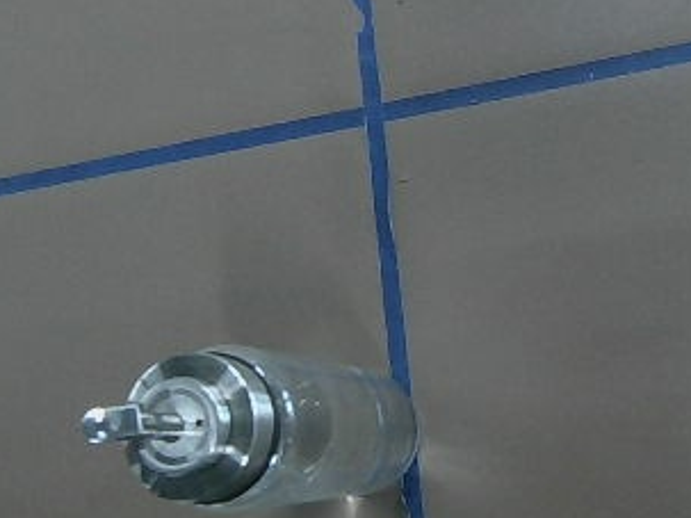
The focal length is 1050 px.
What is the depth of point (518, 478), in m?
0.498
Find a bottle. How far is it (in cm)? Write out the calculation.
Position in the image: (229, 427)
Edges: (249, 347), (249, 507)
Size in the image = 507 − 347 = 160 px
Actual size ≈ 5.6 cm
Depth = focal length × actual size / size in the image = 1050 × 5.6 / 160 = 36.8 cm
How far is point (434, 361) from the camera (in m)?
0.515
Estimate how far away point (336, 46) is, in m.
0.553
